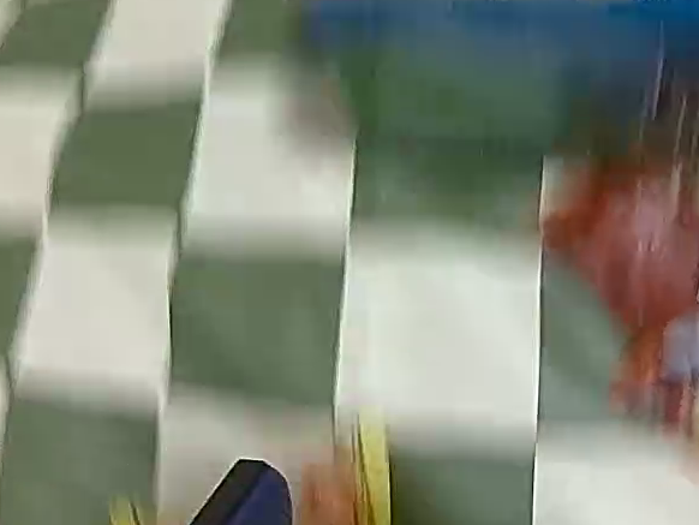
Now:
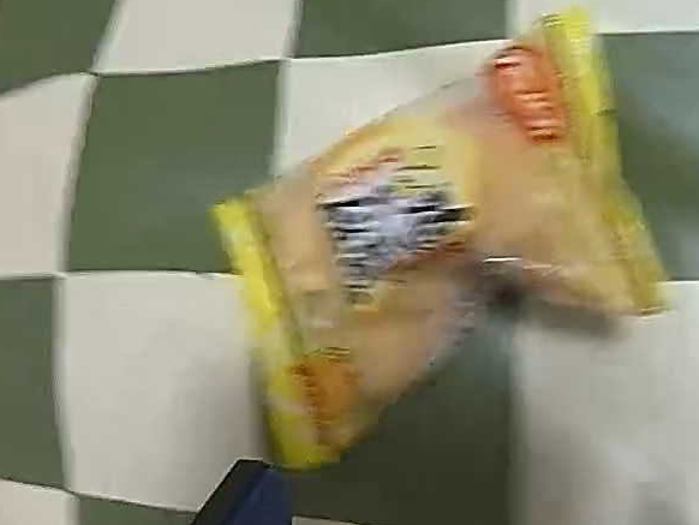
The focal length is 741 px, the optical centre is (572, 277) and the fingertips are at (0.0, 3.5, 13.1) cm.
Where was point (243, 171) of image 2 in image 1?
[129, 484]
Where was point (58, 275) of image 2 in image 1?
out of view
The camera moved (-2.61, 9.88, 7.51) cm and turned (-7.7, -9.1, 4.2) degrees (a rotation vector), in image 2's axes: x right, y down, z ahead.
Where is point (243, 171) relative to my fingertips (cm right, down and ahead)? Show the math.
In image 1: (129, 484)
Lens distortion: too large to triangulate
Estimated depth ≈ 22.3 cm
Right of the camera ≈ -10.7 cm
Down from the camera ≈ -3.5 cm
Offset = (right, down, depth) − fingertips = (-10.7, -3.5, 22.3) − (0.0, 3.5, 13.1) = (-10.7, -7.0, 9.2) cm
Between the fingers? no
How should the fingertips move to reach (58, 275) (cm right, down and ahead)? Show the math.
In image 1: out of view, so can't triangulate
Estimated depth ≈ 22.5 cm
Right of the camera ≈ -18.9 cm
Down from the camera ≈ -0.1 cm
Offset = (right, down, depth) − fingertips = (-18.9, -0.1, 22.5) − (0.0, 3.5, 13.1) = (-18.9, -3.6, 9.4) cm
Between the fingers? no
